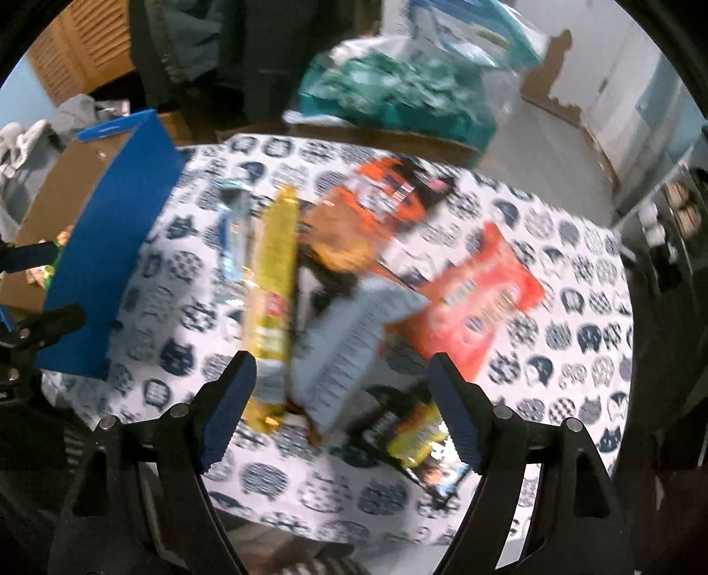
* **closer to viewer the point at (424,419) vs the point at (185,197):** The point at (424,419).
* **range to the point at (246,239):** 25 cm.
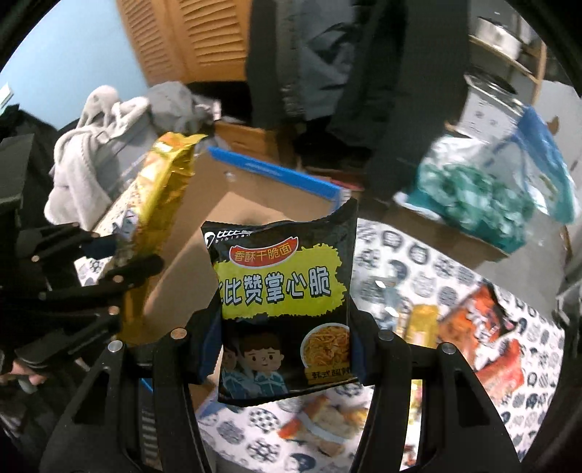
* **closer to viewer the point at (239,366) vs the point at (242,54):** The point at (239,366).
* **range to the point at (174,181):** 14 cm.
